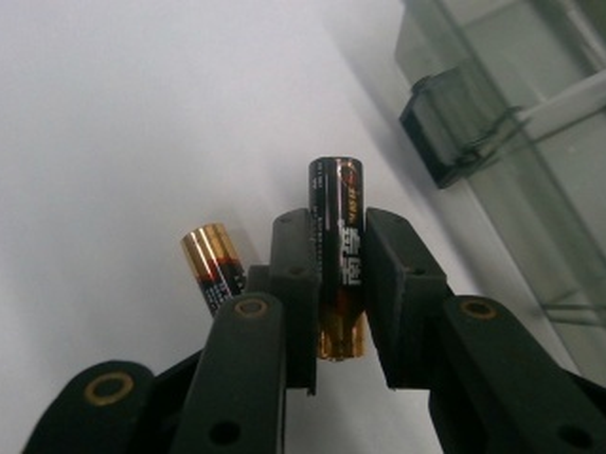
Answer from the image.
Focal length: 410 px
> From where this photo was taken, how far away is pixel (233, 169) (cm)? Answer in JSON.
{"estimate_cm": 13.9}
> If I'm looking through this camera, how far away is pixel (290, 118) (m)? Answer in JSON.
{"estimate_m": 0.141}
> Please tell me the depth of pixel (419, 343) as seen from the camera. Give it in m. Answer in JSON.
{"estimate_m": 0.074}
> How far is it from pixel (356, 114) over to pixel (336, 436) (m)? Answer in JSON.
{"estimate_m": 0.102}
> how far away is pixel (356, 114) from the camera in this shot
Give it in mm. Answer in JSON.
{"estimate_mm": 139}
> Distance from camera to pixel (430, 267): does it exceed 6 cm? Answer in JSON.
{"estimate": true}
